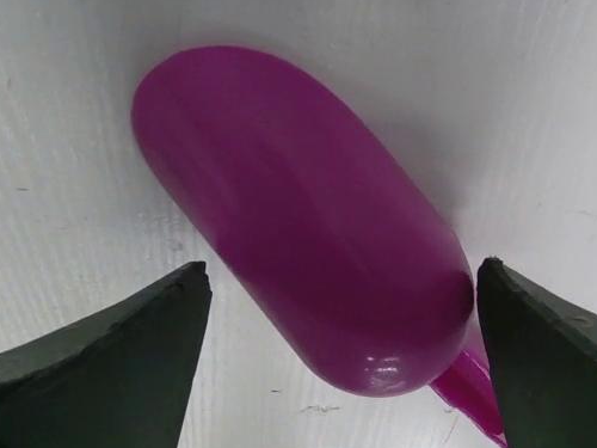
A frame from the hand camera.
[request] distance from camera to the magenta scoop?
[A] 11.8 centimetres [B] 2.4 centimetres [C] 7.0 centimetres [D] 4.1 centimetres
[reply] [A] 11.8 centimetres
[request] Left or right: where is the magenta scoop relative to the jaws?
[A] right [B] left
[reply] [B] left
